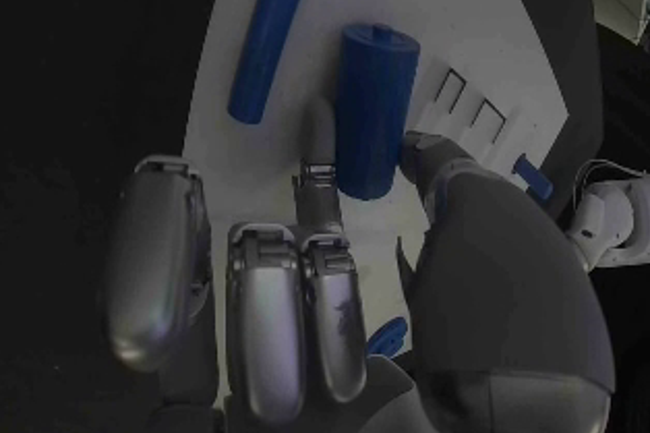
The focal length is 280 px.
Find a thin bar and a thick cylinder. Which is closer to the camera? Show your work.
Thin bar: pixel (266, 36), depth: about 8.4 cm
Thick cylinder: pixel (371, 106), depth: about 10.7 cm
Depths: 8.4 < 10.7
Closer to the camera: thin bar
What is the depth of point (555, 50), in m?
0.22
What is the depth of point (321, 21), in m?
0.11
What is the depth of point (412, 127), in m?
0.16
